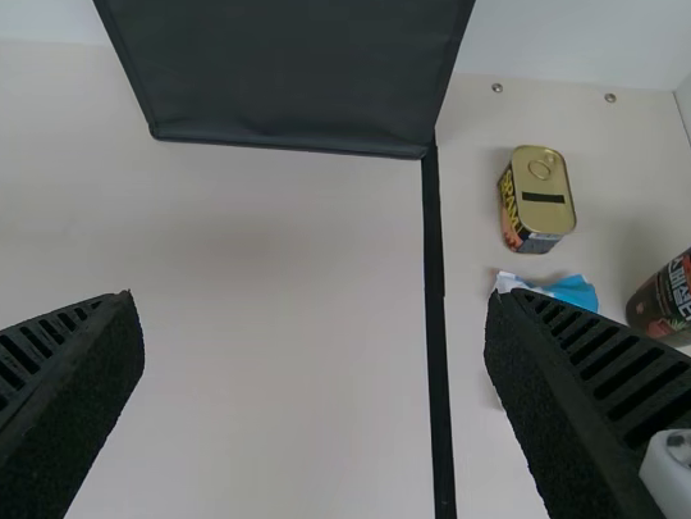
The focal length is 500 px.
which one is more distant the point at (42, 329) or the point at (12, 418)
the point at (42, 329)

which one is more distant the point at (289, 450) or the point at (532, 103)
the point at (532, 103)

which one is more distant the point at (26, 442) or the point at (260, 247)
the point at (260, 247)

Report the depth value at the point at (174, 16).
40.6 centimetres

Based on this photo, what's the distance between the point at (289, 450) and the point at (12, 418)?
35.7 centimetres

